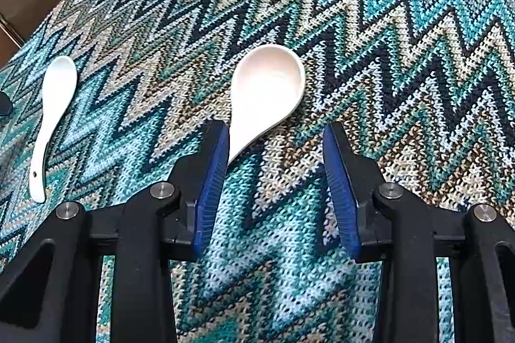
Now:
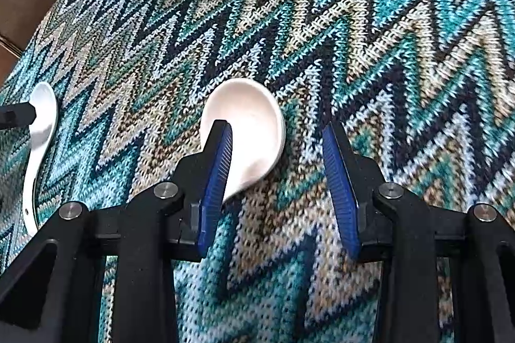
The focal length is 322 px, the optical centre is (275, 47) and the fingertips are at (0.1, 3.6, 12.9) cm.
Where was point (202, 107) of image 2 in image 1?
[227, 75]
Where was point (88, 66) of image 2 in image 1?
[109, 46]
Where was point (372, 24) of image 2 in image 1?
[363, 19]
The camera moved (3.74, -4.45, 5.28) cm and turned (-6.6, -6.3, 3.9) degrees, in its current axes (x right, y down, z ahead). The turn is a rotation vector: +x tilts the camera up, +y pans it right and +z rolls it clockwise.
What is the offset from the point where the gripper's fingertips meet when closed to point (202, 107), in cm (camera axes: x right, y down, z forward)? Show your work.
In image 1: (227, 75)
Lens distortion: small
Without the rotation = (227, 75) rotated by (6.6, 6.3, -3.9) degrees = (264, 40)
Parallax in y = 40 - 107 = -67 px
Pixels from centre = 40 - 47 = -7 px
Depth = (focal length * move down - pixels from centre * move ahead) / parallax = (322 * (-4.45) - (-7) * 5.28) / (-67) = (-1432.9 - (-36.96)) / (-67) = -1395.94 / (-67) = 20.8 cm
Right of the camera: about -4.9 cm
Down from the camera: about 4.0 cm
From the fingertips = (right, down, depth) - fingertips = (-4.9, 4.0, 20.8) - (0.1, 3.6, 12.9) = (-5.0, 0.4, 7.9) cm
Would the fingertips close on that exact spot? no
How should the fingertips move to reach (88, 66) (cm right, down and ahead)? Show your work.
In image 1: (109, 46)
Lens distortion: too large to triangulate
Depth by eye: about 26.9 cm
Right of the camera: about -17.8 cm
Down from the camera: about 1.8 cm
From the fingertips = (right, down, depth) - fingertips = (-17.8, 1.8, 26.9) - (0.1, 3.6, 12.9) = (-17.9, -1.8, 14.0) cm
Would the fingertips close on that exact spot? no
